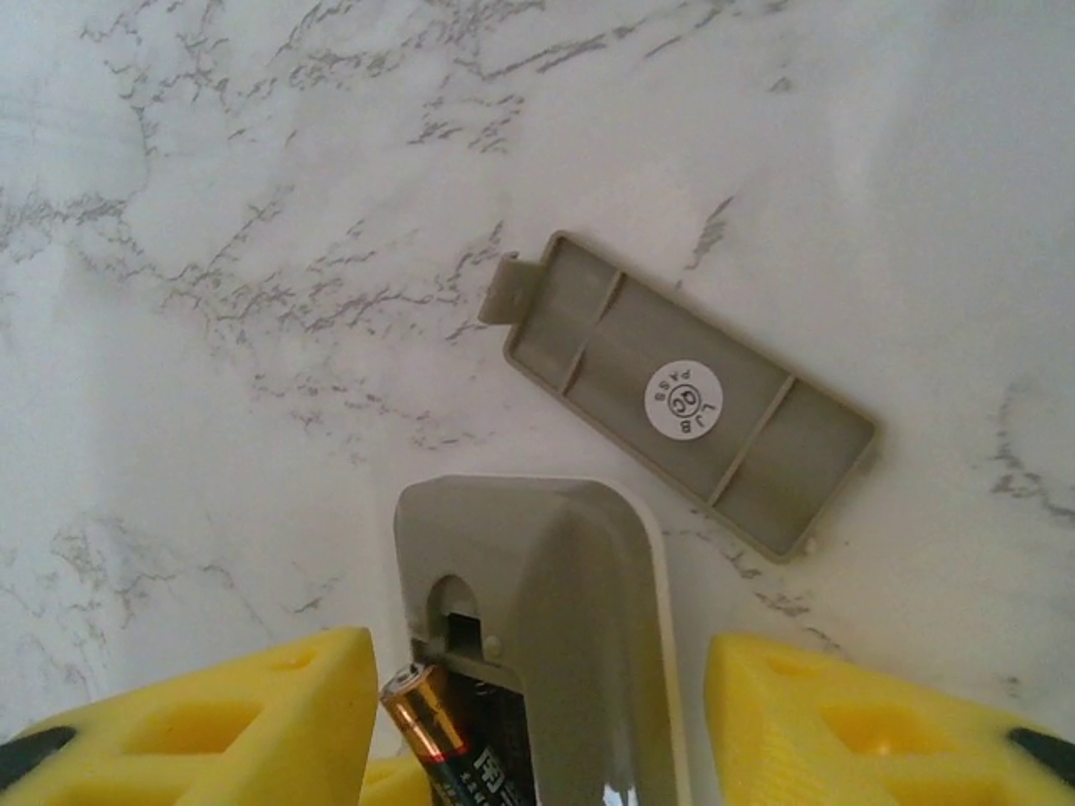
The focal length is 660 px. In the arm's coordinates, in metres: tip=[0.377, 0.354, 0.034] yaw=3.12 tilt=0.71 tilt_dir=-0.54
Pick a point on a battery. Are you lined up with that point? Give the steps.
Battery: pixel (464, 771)
Where the gripper would land, going straight down: (541, 663)
Error right in the image: about -0.013 m
Error up in the image: about -0.019 m
Image right, in the arm's axes = (cos(yaw), sin(yaw)) = (cos(3.12), sin(3.12)) = (-1.000, 0.022)
Image up, in the arm's axes = (-sin(yaw), cos(yaw)) = (-0.022, -1.000)
Move = error right * image right + error up * image up = -0.013 * (-1.000, 0.022) + (-0.019) * (-0.022, -1.000) = (0.013, 0.019) m
Goal = tip + move = (0.377, 0.354) + (0.013, 0.019) = (0.390, 0.373) m
Distance to move = sqrt(0.013^2 + 0.019^2) = 0.023 m
Lined up (within 0.02 m)? 0.023 >= 0.02, so no
